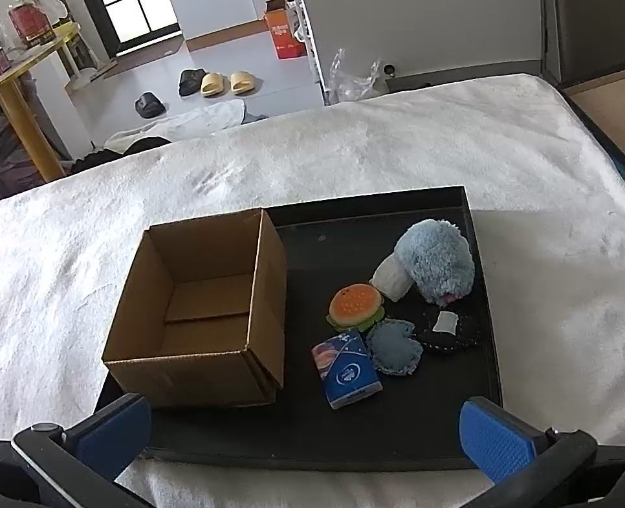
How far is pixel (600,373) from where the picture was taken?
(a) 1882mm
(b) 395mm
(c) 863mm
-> b
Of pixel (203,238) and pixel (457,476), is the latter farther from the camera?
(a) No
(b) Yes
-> a
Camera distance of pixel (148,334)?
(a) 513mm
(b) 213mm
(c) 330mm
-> a
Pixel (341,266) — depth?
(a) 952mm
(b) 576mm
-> b
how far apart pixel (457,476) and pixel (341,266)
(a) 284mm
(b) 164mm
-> a
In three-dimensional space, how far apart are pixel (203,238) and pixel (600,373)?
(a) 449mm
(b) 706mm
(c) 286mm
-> a
